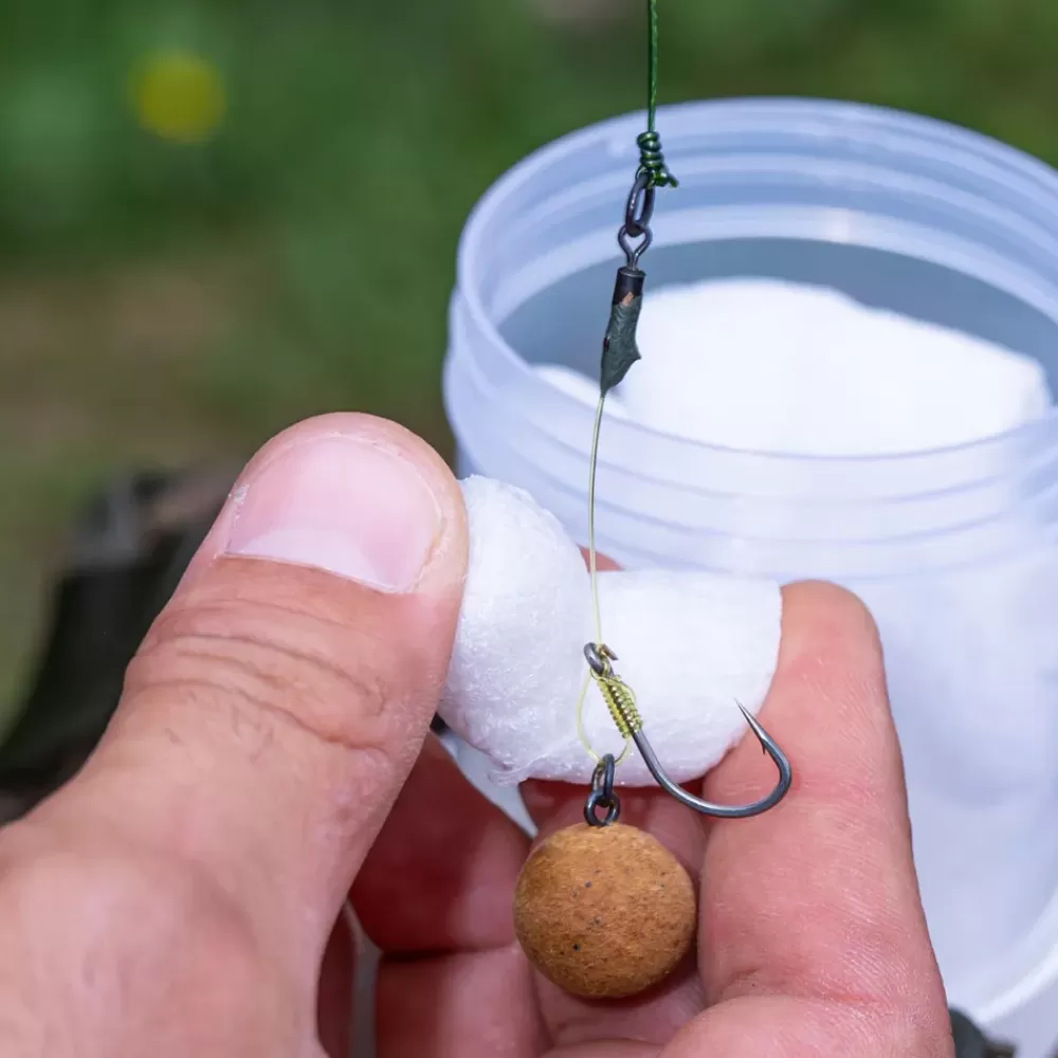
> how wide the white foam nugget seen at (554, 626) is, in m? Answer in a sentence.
Measured across, the white foam nugget seen at (554, 626) comes to 0.018 metres.
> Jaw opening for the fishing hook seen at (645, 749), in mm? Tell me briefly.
The fishing hook seen at (645, 749) measures 9 millimetres across.
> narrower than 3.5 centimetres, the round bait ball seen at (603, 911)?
yes
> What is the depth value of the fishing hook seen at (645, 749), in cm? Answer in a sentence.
The camera sees the fishing hook seen at (645, 749) at a depth of 16.2 centimetres.
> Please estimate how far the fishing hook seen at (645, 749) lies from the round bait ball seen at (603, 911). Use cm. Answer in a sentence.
The round bait ball seen at (603, 911) lies at a distance from the fishing hook seen at (645, 749) of about 1.5 centimetres.
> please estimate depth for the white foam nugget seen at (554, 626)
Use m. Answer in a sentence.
The white foam nugget seen at (554, 626) sits 0.159 metres from the camera.
